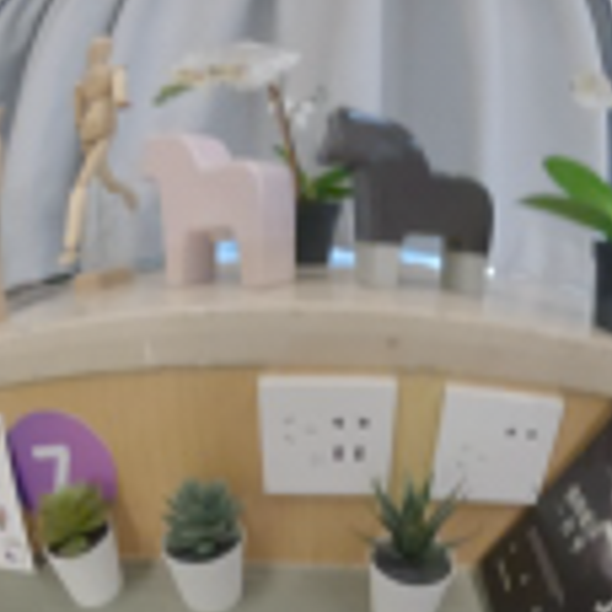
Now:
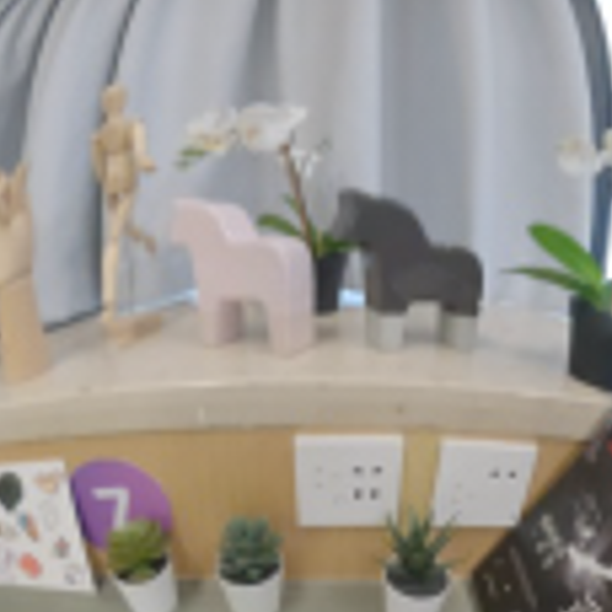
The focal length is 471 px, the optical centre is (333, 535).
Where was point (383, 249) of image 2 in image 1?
[376, 169]
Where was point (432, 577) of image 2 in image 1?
[430, 560]
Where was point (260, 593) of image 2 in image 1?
[212, 573]
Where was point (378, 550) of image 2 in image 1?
[364, 526]
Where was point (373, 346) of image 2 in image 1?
[363, 285]
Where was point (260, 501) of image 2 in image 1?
[219, 463]
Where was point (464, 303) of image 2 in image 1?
[472, 239]
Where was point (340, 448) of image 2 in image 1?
[317, 392]
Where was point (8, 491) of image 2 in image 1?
out of view
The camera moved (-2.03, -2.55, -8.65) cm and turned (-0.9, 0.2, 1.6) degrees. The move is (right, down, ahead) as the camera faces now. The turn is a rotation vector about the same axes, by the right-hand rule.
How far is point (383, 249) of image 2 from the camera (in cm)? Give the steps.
In image 1: (376, 169)
Lens distortion: too large to triangulate
Depth by eye: about 34.4 cm
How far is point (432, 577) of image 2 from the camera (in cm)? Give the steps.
In image 1: (430, 560)
Lens distortion: small
Corrected for the turn = (430, 560) rotated by (0.9, -0.2, -1.6) degrees = (429, 550)
Shift in y = 550 - 577 = -27 px
Pixels from centre = 550 - 535 = 15 px
Depth = (focal length * move down - pixels from centre * move ahead) / shift = (471 * (-2.55) - 15 * (-8.65)) / (-27) = (-1201.05 - (-129.75)) / (-27) = -1071.3 / (-27) = 39.7 cm
